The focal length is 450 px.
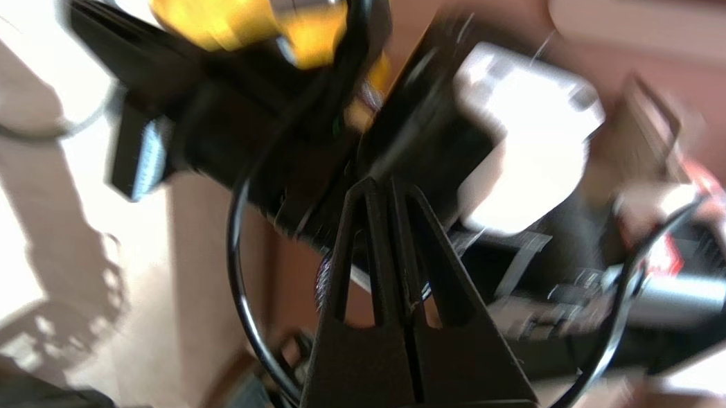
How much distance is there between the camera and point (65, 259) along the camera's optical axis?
708mm

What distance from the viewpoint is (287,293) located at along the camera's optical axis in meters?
1.338

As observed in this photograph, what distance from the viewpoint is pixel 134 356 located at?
36.51 inches

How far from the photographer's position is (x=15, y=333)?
657mm

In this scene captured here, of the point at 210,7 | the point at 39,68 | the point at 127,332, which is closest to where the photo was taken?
the point at 39,68

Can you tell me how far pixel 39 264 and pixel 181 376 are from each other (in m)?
0.570

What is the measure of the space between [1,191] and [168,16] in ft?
1.170

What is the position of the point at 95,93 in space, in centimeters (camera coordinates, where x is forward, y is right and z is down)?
(67.7, -41.5, -17.1)

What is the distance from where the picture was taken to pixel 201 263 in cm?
106.9

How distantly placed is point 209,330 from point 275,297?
0.237 m

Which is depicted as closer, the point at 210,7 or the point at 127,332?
the point at 210,7

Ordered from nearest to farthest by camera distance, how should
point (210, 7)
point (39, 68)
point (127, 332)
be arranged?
point (39, 68), point (210, 7), point (127, 332)

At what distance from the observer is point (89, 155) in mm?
696

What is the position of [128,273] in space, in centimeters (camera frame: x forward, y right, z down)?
(84.8, -45.7, 13.4)

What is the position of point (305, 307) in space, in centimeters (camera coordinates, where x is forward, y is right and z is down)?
(132.7, -17.4, 30.8)

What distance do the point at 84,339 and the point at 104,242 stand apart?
7.33 inches

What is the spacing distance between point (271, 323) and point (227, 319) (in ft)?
0.612

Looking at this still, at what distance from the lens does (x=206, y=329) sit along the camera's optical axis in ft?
3.823

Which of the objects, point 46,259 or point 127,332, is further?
point 127,332

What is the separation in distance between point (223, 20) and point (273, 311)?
92.9 cm

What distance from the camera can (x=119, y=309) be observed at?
0.853m

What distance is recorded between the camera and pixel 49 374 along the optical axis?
73.6 cm
